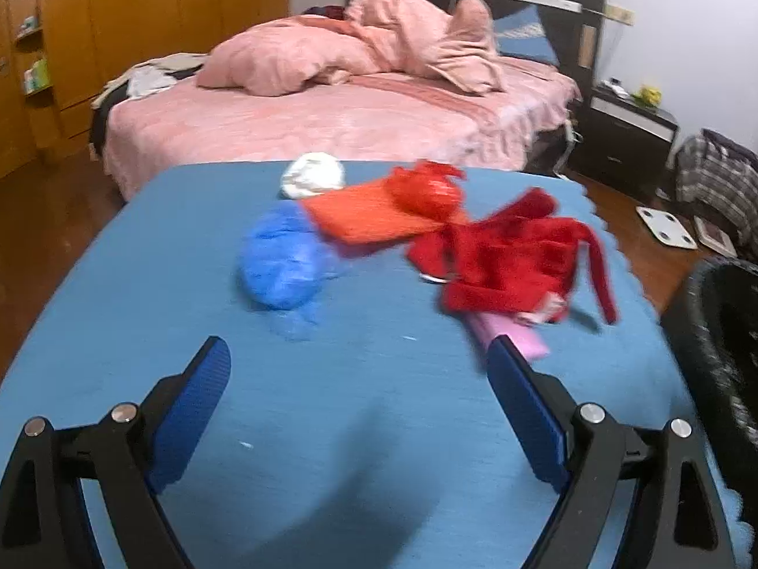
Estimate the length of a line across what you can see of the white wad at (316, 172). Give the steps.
Real span: about 6.8 cm
Edge pixels: (280, 182), (343, 166)
Span in the image = sqrt((343 - 280)^2 + (182 - 166)^2) = 65 px
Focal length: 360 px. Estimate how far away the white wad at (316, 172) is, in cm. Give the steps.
Depth = focal length * real span / span in the image = 360 * 6.8 / 65 = 37.7 cm
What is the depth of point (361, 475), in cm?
16.2
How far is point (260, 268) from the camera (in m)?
0.240
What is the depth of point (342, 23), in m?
1.130
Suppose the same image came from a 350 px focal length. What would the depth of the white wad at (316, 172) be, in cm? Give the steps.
Depth = focal length * real span / span in the image = 350 * 6.8 / 65 = 36.6 cm
